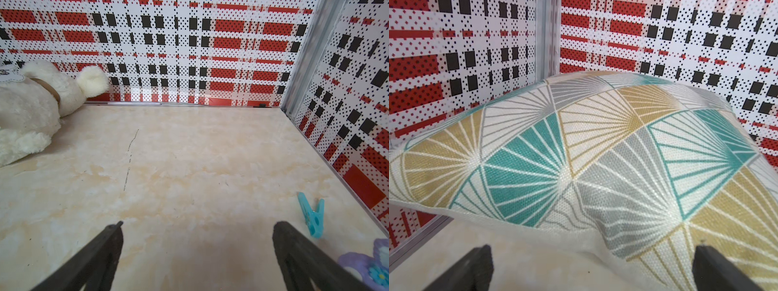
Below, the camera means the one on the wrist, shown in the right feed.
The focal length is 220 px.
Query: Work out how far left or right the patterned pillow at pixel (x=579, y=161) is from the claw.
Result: left by 0.008 metres
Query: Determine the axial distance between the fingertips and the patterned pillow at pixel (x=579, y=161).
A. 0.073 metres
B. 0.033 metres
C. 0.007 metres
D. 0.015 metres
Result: A
